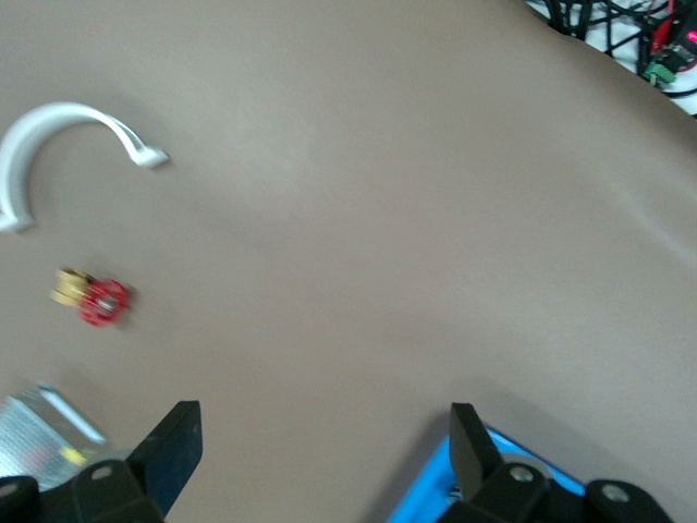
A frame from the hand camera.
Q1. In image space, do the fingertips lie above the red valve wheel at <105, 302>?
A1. No

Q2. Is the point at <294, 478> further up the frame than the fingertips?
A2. No

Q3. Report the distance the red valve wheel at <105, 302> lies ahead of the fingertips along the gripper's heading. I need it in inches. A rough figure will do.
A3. Approximately 11 inches

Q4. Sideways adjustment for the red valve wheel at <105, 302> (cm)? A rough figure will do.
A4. 25 centimetres left

